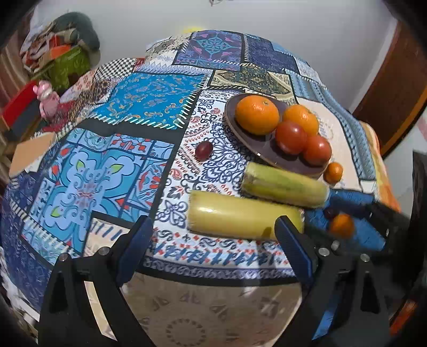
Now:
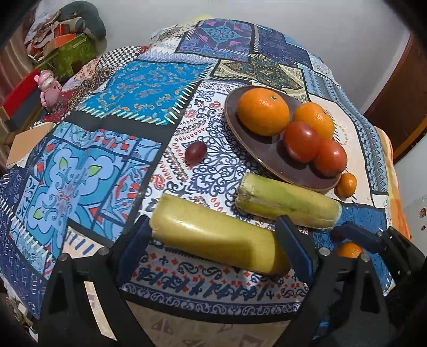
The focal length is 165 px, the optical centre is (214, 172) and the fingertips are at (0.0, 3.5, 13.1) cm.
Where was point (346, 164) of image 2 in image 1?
[330, 154]
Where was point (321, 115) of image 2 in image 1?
[307, 114]
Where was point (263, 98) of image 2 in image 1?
[256, 104]
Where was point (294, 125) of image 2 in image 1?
[284, 124]
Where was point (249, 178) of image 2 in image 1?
[251, 165]
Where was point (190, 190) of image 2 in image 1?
[203, 180]
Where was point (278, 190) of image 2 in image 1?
[275, 175]
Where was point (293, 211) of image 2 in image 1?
[288, 190]
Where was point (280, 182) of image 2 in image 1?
[276, 169]
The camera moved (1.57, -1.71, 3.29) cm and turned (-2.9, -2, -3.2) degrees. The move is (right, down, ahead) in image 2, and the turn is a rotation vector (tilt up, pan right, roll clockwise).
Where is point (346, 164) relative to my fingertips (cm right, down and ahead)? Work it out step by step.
Match in image 1: (330, 154)
Lens distortion: too large to triangulate
Depth ≈ 15.8 cm
Right of the camera ≈ 16.6 cm
Down from the camera ≈ -1.0 cm
From the fingertips = (right, down, depth) − fingertips = (16.6, -1.0, 15.8) − (0.0, 3.5, 13.1) = (16.6, -4.5, 2.7) cm
Between the fingers? no
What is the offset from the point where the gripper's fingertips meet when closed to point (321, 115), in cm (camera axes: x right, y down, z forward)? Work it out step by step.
Match in image 1: (307, 114)
Lens distortion: too large to triangulate
Depth ≈ 17.6 cm
Right of the camera ≈ 14.4 cm
Down from the camera ≈ -7.7 cm
From the fingertips = (right, down, depth) − fingertips = (14.4, -7.7, 17.6) − (0.0, 3.5, 13.1) = (14.4, -11.2, 4.5) cm
Between the fingers? no
